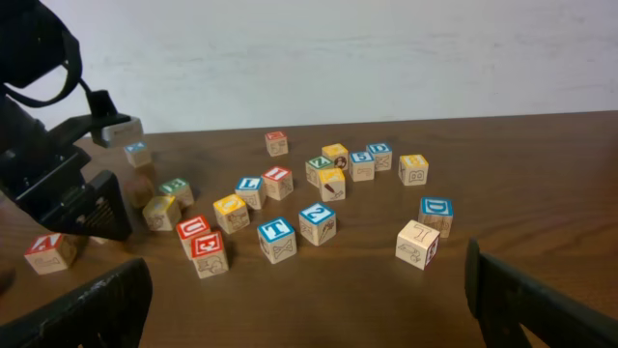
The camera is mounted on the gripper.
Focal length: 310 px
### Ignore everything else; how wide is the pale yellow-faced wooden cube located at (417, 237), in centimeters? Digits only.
3.9

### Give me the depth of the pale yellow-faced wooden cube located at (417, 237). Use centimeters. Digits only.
29.8

